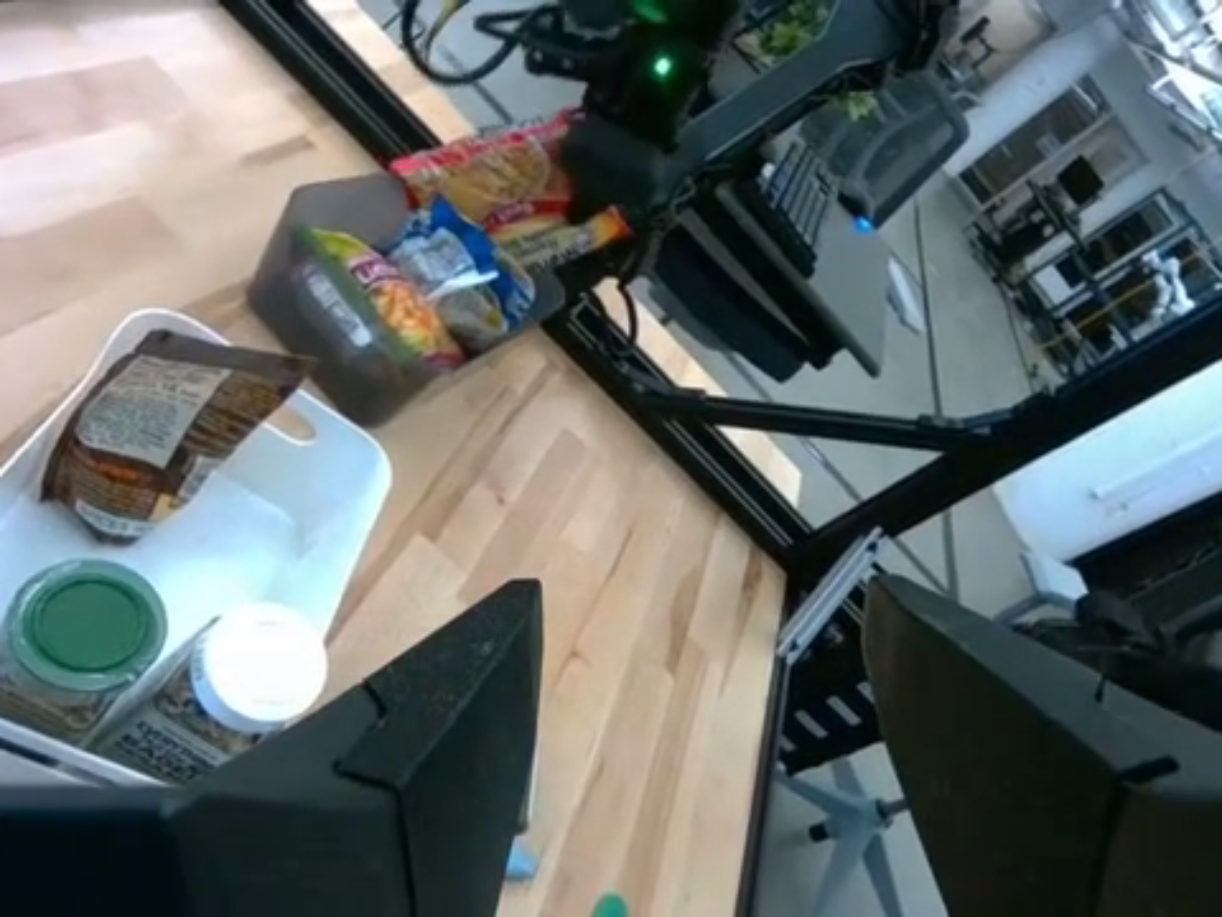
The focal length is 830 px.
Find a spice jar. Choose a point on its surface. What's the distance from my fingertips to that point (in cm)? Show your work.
Where the fingertips would meet: at (710, 610), depth ≈ 11.0 cm
Spice jar: at (75, 645), depth ≈ 25.2 cm
Forward = object depth − fingertip depth = 25.2 − 11.0 = 14.2 cm
Right of the fingertips ≈ -18.2 cm
Down from the fingertips ≈ 3.6 cm
Total distance = √(forward² + right² + down²) = √(14.2² + (-18.2)² + 3.6²) = 23.4 cm
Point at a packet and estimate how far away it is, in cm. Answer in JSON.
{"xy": [187, 393], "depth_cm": 35.3}
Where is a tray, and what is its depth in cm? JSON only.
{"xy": [266, 536], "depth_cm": 44.2}
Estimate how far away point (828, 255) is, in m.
1.293
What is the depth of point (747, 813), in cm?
60.2
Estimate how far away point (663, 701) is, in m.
0.599
